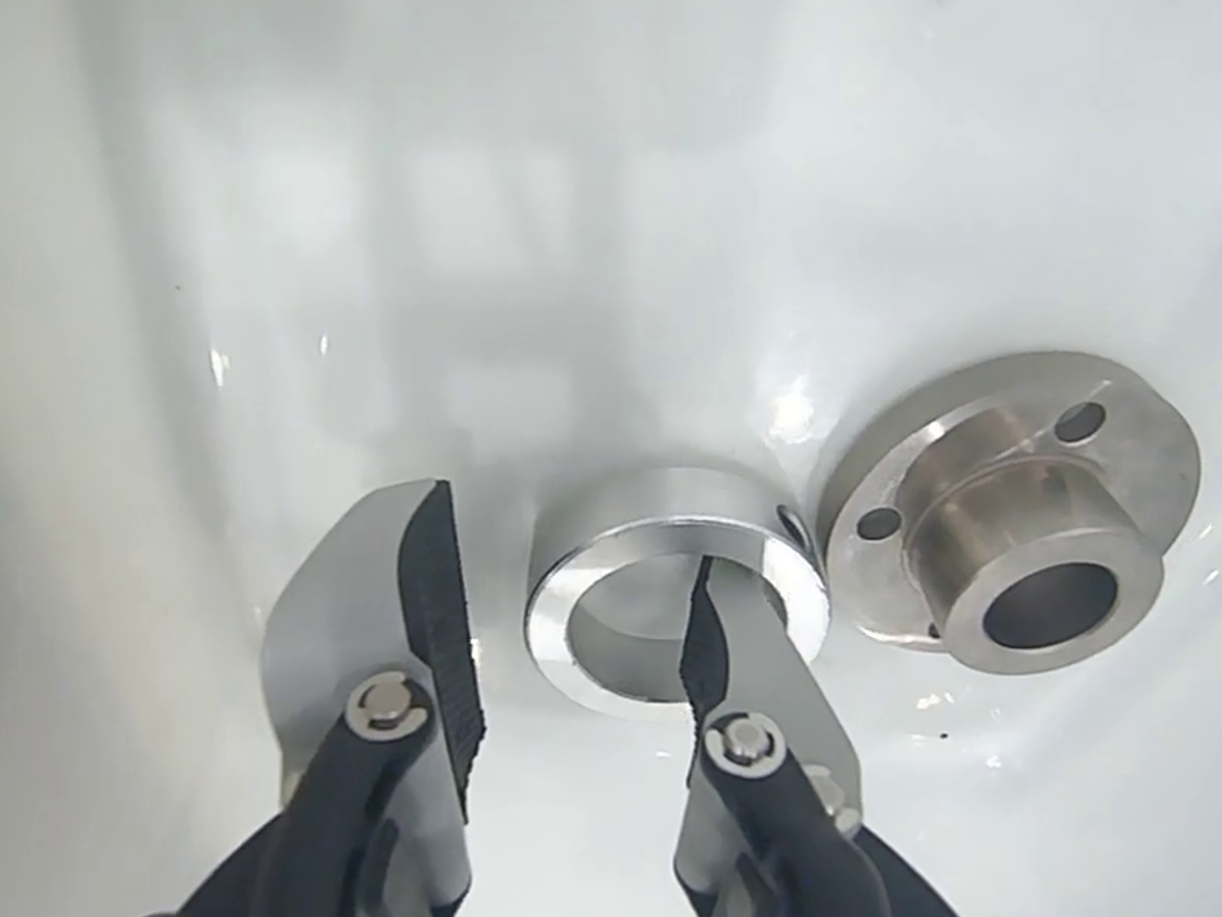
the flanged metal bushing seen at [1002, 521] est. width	4cm
